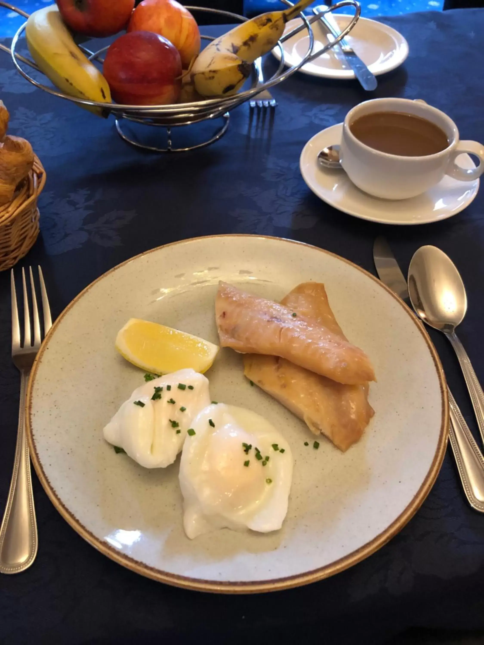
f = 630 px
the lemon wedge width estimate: 3.2 cm
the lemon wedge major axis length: 6.7 cm
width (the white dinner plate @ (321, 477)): 25.9 cm
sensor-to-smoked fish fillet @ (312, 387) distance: 41.3 cm
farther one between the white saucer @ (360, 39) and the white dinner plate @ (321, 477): The white saucer
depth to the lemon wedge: 43.4 cm
